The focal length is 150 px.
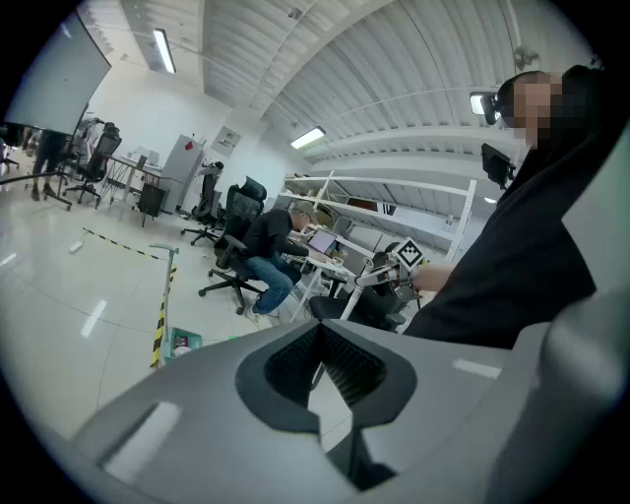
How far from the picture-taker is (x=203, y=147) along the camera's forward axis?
2.310m

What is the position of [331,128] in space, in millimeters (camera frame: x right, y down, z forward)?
(256, -2341, 2410)

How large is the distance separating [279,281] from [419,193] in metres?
1.666

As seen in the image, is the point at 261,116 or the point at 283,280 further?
the point at 261,116

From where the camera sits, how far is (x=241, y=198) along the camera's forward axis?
1282 mm

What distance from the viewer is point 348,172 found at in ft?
10.048

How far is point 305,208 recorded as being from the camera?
1268 mm

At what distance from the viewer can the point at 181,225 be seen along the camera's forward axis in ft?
6.851

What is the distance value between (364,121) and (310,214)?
2000 millimetres

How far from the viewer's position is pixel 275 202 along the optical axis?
116.43 inches

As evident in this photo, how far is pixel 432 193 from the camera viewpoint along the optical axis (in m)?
1.239

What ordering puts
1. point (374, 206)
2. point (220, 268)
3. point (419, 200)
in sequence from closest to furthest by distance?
point (419, 200) → point (220, 268) → point (374, 206)

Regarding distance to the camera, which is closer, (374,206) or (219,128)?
(219,128)

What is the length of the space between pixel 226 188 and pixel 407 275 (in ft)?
12.203

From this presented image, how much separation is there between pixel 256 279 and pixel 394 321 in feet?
3.426

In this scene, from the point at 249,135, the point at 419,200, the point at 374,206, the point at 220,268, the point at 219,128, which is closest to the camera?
the point at 419,200

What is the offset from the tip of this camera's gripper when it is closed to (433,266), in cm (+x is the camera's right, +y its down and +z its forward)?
(30.3, -0.7, 23.0)

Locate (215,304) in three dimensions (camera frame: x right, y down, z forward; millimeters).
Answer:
(-911, 494, 1119)

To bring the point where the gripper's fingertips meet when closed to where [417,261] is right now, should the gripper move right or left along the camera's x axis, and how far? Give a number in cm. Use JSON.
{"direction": "right", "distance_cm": 24.5}

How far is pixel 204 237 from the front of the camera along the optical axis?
7.233 ft

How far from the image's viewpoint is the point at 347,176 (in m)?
3.234

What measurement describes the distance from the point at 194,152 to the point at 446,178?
4.309 m

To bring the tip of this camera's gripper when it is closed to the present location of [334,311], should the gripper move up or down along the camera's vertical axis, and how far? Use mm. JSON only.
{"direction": "down", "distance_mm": 391}

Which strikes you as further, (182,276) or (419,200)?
(419,200)

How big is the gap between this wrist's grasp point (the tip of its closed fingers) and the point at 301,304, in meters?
1.227

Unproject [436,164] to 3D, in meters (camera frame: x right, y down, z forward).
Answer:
(1.700, -1.211, 1.626)

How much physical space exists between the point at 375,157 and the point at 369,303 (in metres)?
2.679
